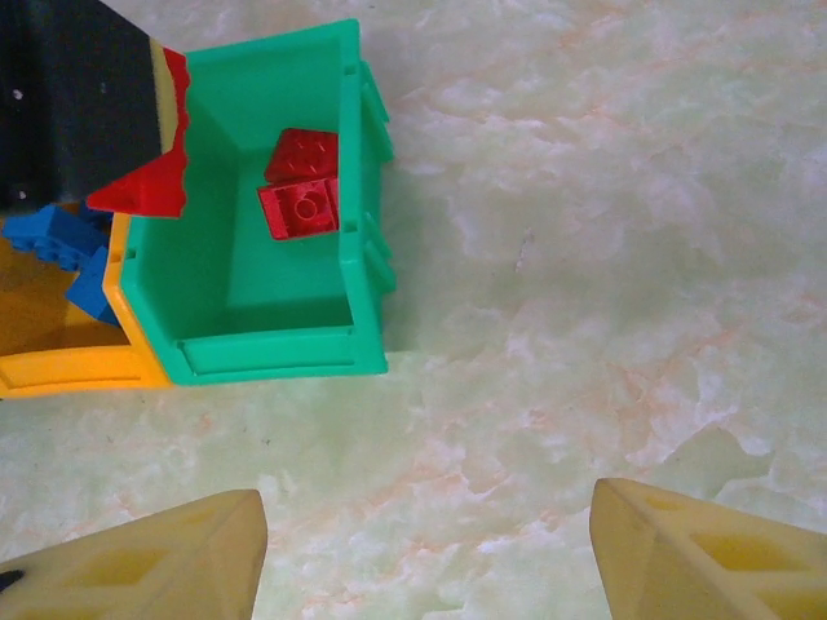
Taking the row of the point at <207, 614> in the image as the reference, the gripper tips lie above it.
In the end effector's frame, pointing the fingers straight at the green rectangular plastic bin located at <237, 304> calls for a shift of 11.4 centimeters left and 5.5 centimeters down.
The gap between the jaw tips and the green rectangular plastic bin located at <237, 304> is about 25.1 centimeters.
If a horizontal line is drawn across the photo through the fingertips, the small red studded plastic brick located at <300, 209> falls above it.
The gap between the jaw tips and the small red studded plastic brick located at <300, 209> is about 23.7 centimeters.
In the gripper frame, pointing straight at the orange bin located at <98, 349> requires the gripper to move down.
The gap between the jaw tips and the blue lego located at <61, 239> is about 29.6 centimeters.
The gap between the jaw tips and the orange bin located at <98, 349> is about 25.3 centimeters.
